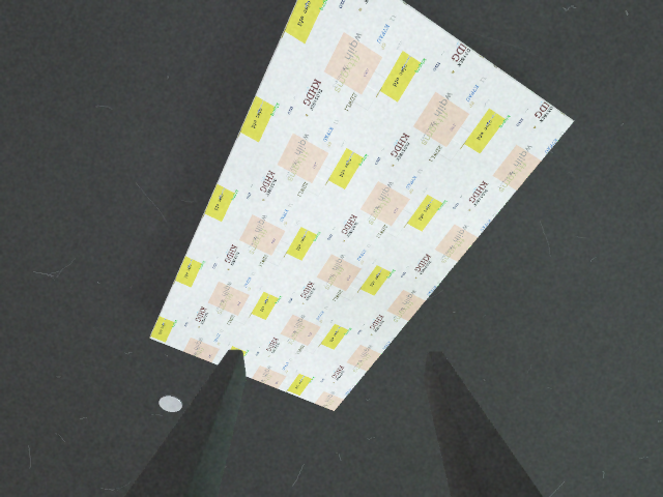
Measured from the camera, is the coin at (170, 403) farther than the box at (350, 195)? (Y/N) Y
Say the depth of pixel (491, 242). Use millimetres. Pixel (491, 242) sits about 266mm away.
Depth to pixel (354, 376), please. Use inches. 11.3in from the camera.
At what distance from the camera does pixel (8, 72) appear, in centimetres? Roughly 21.8cm.
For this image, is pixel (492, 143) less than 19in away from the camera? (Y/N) Y
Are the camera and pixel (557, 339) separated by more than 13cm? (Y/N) Y
